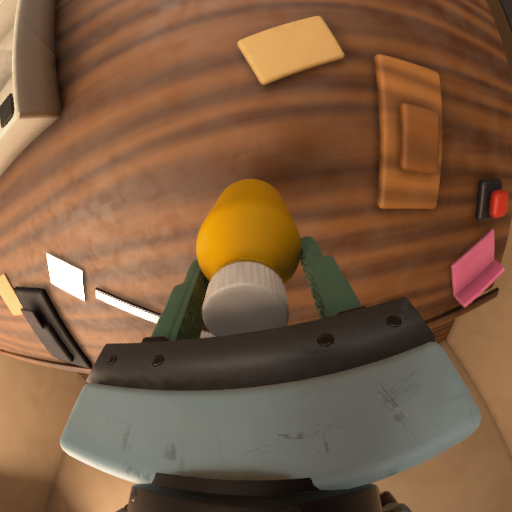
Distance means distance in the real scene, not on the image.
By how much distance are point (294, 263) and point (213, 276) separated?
1.99 inches

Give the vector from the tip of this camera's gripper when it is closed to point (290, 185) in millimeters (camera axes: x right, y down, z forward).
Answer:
(39, -81, 87)

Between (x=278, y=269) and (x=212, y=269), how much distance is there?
0.03 metres

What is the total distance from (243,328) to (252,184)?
0.11 m

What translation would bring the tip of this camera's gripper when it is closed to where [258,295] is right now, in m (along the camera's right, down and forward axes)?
(0.002, 0.011, -0.074)

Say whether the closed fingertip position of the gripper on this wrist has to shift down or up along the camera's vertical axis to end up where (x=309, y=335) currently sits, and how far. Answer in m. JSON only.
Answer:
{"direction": "down", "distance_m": 0.019}

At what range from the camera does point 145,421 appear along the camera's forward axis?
0.136 ft

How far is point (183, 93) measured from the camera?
0.19 meters

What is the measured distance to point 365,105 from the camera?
19.3 cm

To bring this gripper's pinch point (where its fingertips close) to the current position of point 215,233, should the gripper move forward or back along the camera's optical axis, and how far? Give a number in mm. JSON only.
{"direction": "back", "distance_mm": 39}

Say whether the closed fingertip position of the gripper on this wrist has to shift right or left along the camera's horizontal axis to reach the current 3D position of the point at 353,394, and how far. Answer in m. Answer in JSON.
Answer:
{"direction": "right", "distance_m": 0.022}

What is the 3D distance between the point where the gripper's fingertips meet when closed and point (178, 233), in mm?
149

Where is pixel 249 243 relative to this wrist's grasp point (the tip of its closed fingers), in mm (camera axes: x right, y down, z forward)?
(-2, -9, -48)

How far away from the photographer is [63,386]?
1.55 m

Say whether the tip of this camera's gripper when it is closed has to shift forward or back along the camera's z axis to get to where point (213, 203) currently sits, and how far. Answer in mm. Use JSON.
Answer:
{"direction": "forward", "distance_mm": 96}

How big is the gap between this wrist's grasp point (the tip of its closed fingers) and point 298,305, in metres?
0.19

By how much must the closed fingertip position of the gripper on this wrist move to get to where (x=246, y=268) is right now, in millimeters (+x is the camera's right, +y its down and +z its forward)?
(-2, 2, -66)

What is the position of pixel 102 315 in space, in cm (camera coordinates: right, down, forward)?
(-27.6, 10.7, 33.5)

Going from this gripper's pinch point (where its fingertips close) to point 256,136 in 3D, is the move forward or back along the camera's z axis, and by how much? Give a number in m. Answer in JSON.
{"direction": "forward", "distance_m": 0.062}

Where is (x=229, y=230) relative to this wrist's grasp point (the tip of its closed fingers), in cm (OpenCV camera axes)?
(-1.2, -1.6, -4.2)
